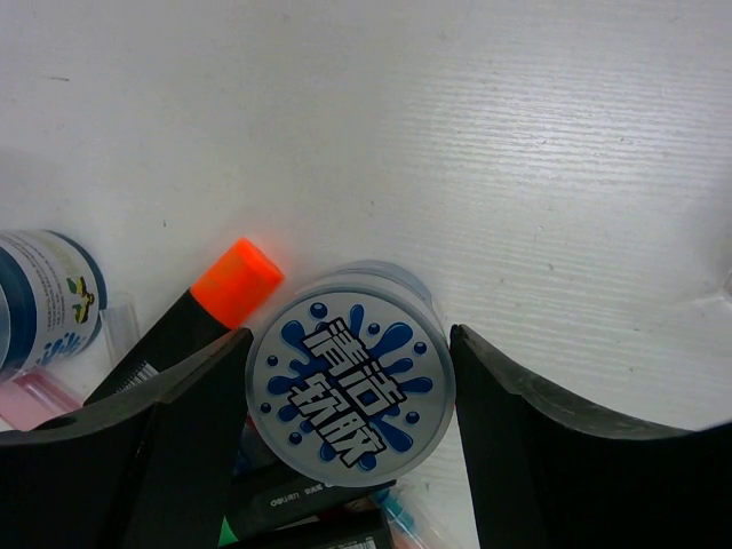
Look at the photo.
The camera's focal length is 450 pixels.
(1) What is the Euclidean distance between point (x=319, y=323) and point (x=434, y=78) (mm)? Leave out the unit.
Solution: 123
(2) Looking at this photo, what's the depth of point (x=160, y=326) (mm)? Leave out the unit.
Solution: 195
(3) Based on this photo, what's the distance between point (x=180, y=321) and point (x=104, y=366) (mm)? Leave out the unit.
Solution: 60
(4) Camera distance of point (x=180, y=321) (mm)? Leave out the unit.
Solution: 193
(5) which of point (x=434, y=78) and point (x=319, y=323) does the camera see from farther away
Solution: point (x=434, y=78)
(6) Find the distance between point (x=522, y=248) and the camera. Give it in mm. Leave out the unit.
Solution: 194
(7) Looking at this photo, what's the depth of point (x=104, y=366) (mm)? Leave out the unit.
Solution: 219
